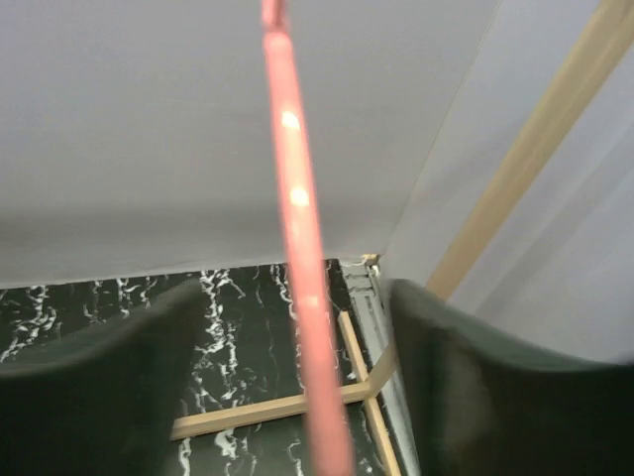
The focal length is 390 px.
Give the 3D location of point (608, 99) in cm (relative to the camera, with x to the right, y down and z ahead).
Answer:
(22.9, -11.2, 30.3)

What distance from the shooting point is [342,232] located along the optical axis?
716 millimetres

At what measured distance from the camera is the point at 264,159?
0.564 m

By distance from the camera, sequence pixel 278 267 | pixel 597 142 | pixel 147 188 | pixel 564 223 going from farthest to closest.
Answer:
pixel 278 267 → pixel 147 188 → pixel 564 223 → pixel 597 142

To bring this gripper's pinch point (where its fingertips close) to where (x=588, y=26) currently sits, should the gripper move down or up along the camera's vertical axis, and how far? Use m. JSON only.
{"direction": "up", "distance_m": 0.141}

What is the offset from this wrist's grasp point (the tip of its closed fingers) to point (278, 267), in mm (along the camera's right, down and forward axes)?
(-64, 31, 575)

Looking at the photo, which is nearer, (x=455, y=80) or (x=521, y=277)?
(x=521, y=277)

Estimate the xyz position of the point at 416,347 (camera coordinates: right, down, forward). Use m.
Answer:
(0.029, 0.031, 0.114)

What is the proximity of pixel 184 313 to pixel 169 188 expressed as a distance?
1.587 feet

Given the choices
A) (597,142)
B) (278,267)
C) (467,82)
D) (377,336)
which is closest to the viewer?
(597,142)

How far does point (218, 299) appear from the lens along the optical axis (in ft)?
2.164

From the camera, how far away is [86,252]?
614 millimetres

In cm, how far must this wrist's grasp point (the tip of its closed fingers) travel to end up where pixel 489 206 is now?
21.2

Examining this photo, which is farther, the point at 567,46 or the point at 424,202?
the point at 424,202

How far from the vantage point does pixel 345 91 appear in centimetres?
50.4

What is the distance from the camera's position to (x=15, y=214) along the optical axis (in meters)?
0.538

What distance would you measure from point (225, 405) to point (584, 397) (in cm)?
56.6

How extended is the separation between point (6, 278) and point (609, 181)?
0.798 meters

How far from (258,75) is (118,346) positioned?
1.473ft

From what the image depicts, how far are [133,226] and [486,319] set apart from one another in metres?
0.516

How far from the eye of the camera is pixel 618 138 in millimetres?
297

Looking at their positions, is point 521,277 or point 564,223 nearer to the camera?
point 564,223

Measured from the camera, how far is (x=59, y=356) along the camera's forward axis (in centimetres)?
7.2

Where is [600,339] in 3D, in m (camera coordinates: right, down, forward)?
(0.233, 0.081, 0.318)

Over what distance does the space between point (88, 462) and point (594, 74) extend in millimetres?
280

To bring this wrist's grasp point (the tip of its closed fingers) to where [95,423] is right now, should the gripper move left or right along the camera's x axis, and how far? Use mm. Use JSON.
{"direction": "left", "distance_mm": 33}

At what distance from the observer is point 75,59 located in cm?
41.7
